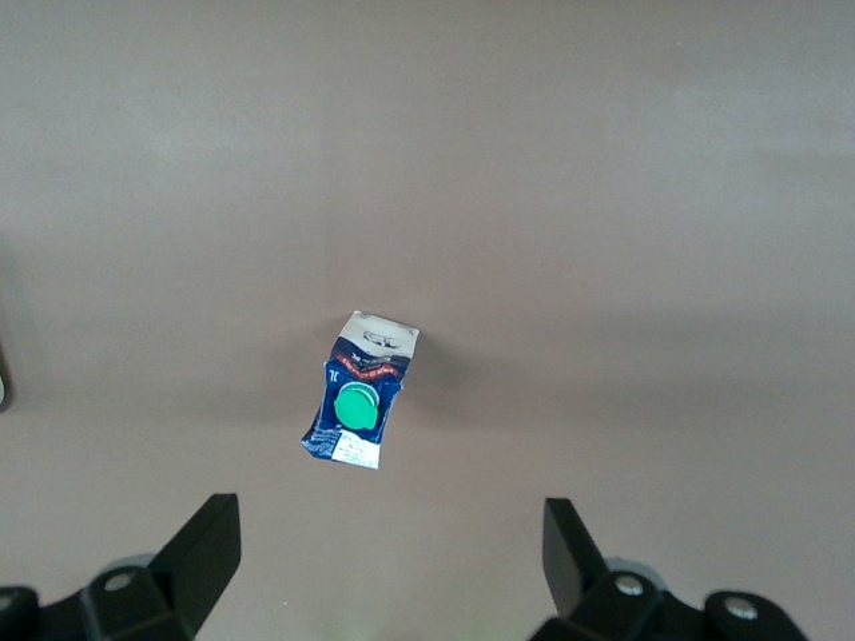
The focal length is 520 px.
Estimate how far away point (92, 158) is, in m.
0.54
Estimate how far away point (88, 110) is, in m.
0.53
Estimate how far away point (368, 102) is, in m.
0.52
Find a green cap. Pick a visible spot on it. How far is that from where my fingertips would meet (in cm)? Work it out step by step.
Where the fingertips would meet: at (396, 510), depth ~ 16.4 cm
Green cap: at (357, 401), depth ~ 38.2 cm
Ahead = object depth - fingertip depth = 38.2 - 16.4 = 21.8 cm
Right of the fingertips ~ -4.3 cm
Down from the fingertips ~ -0.2 cm
Total distance = sqrt(ahead**2 + right**2 + down**2) = sqrt(21.8**2 + (-4.3)**2 + (-0.2)**2) = 22.2 cm
